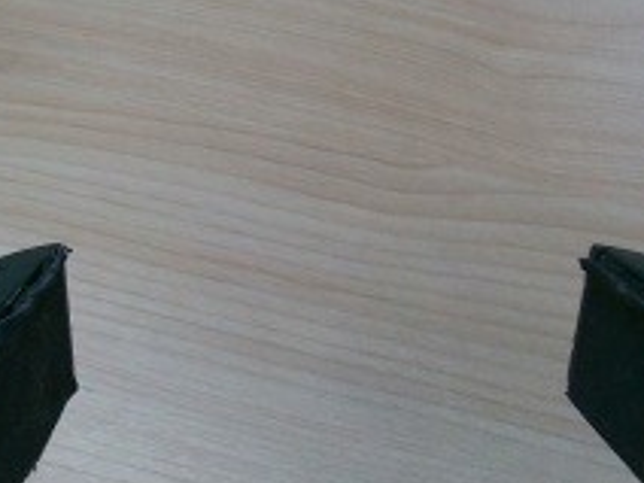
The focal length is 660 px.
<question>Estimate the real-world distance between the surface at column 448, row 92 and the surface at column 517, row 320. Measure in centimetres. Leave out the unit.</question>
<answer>8.6</answer>
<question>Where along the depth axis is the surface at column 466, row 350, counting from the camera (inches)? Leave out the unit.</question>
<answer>6.7</answer>
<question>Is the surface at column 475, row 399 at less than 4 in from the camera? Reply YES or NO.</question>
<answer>NO</answer>
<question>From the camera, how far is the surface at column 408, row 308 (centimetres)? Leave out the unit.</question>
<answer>17.7</answer>
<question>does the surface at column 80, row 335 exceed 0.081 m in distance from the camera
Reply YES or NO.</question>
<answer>YES</answer>
